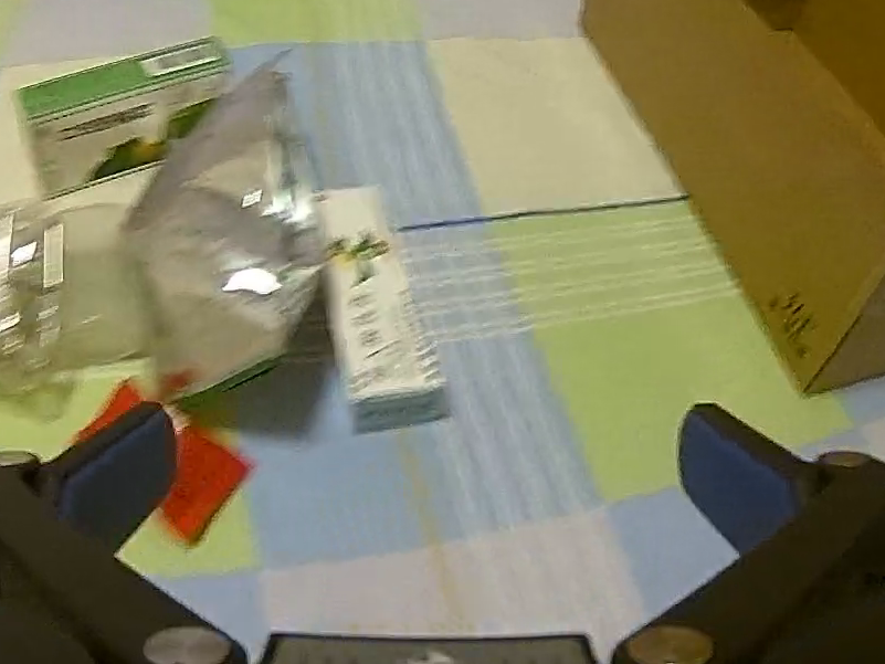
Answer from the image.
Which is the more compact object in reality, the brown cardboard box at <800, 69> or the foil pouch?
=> The foil pouch.
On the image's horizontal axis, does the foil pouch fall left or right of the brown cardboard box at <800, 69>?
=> Left.
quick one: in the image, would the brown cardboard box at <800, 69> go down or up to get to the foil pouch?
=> Down.
